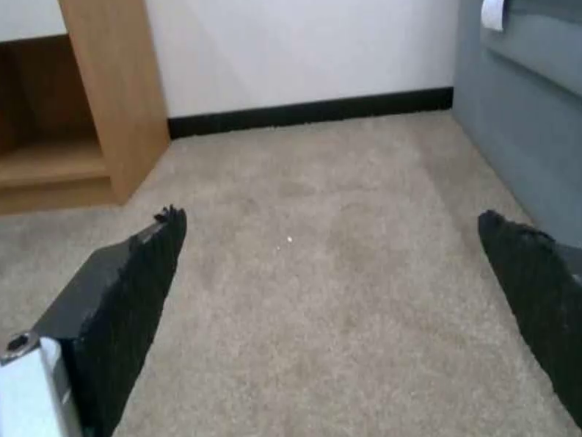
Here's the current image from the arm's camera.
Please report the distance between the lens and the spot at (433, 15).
36.8 inches.

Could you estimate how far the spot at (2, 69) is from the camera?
38.8 inches.

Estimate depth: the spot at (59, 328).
2.8 inches.

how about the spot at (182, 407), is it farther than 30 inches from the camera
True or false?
False.

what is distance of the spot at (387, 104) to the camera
40.2 inches.

